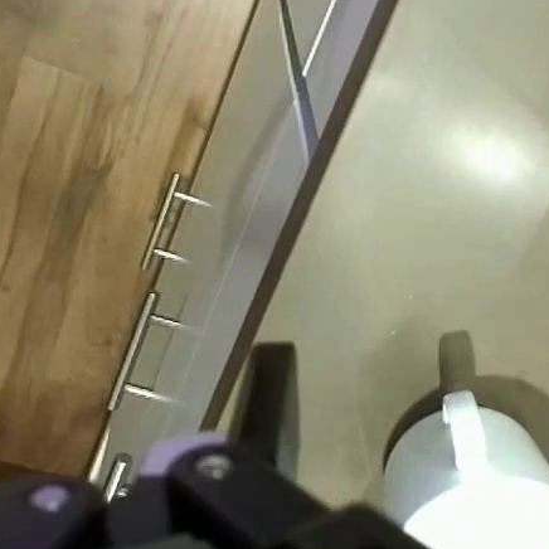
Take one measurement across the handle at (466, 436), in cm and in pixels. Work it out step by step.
Actual size ≈ 3.7 cm
Edges: (454, 391), (477, 474)
Size in the image = √((477 − 454)² + (474 − 391)²) = 86 px
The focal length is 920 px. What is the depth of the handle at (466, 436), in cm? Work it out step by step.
Distance = focal length × actual size ÷ size in the image = 920 × 3.7 ÷ 86 = 39.6 cm
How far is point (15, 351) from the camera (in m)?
1.438
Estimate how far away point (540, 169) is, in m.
0.400
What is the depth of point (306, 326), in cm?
42.1
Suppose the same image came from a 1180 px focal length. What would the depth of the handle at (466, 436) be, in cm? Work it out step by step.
Distance = focal length × actual size ÷ size in the image = 1180 × 3.7 ÷ 86 = 50.8 cm
